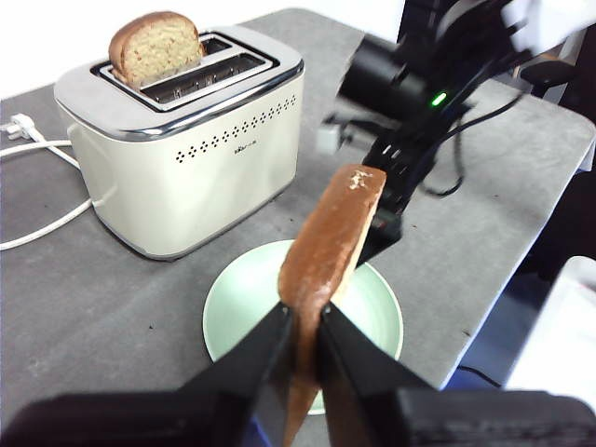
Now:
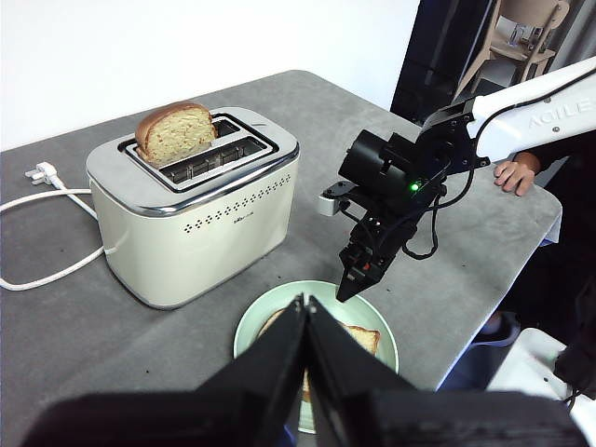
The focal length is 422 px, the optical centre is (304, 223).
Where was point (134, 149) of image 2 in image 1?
[110, 71]
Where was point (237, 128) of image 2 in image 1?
[229, 46]
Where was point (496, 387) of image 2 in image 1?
[548, 321]
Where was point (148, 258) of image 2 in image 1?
[138, 197]
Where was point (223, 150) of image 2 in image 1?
[215, 70]
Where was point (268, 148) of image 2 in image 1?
[267, 63]
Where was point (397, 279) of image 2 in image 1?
[422, 214]
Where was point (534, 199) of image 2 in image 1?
[565, 124]
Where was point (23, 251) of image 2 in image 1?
[3, 209]
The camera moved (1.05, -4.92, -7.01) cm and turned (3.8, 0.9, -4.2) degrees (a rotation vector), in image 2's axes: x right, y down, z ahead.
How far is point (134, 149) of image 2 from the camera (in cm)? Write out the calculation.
In image 1: (110, 71)
Lens distortion: small
With the camera's turn undone = (110, 71) rotated by (-3.8, -0.9, 4.2) degrees = (117, 87)
Parallax in y = 87 - 149 = -62 px
Pixels from centre = 87 - 223 = -136 px
Depth = (focal length * move down - pixels from centre * move ahead) / parallax = (422 * (-4.92) - (-136) * (-7.01)) / (-62) = (-2076.24 - 953.36) / (-62) = -3029.6 / (-62) = 48.9 cm
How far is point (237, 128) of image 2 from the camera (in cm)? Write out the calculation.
In image 1: (229, 46)
Lens distortion: small
With the camera's turn undone = (229, 46) rotated by (-3.8, -0.9, 4.2) degrees = (236, 73)
Parallax in y = 73 - 128 = -55 px
Pixels from centre = 73 - 223 = -150 px
Depth = (focal length * move down - pixels from centre * move ahead) / parallax = (422 * (-4.92) - (-150) * (-7.01)) / (-55) = (-2076.24 - 1051.5) / (-55) = -3127.74 / (-55) = 56.9 cm
